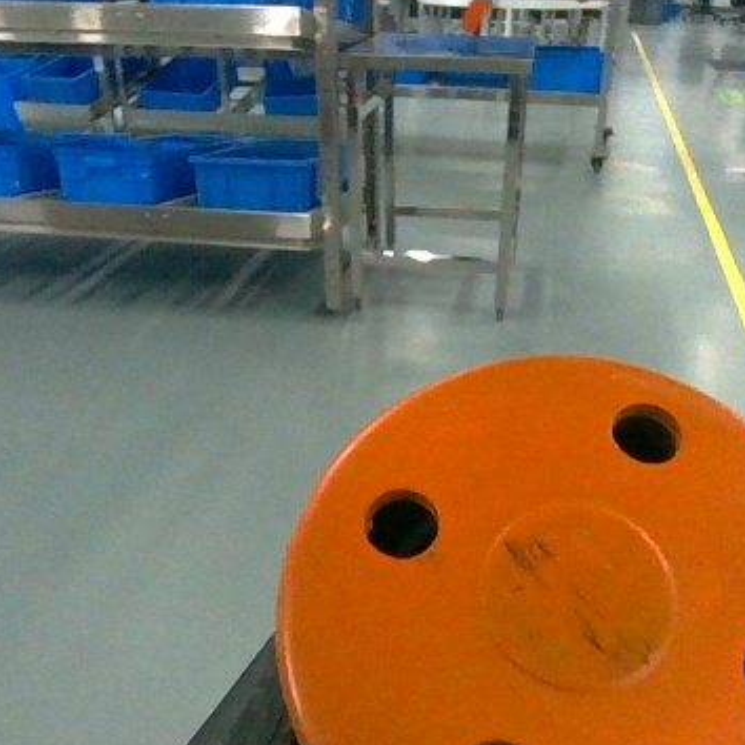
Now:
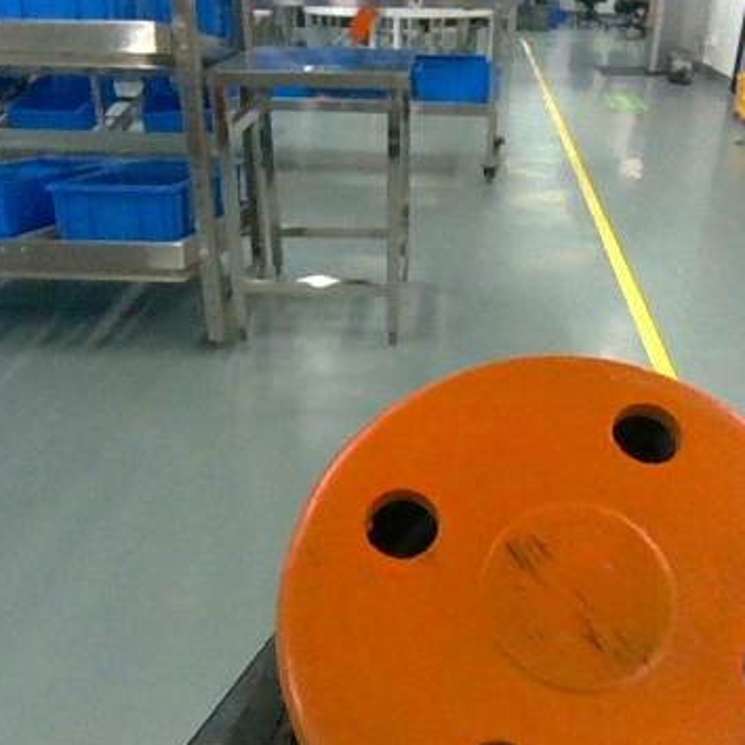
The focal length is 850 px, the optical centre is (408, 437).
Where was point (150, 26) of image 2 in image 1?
[294, 11]
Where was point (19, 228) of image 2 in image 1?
[163, 196]
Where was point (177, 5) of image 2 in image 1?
out of view
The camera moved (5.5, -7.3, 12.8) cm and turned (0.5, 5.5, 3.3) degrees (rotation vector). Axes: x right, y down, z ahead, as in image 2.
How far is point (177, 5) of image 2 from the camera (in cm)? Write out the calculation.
Match in image 1: out of view, so can't triangulate
Depth by eye ≈ 205.2 cm
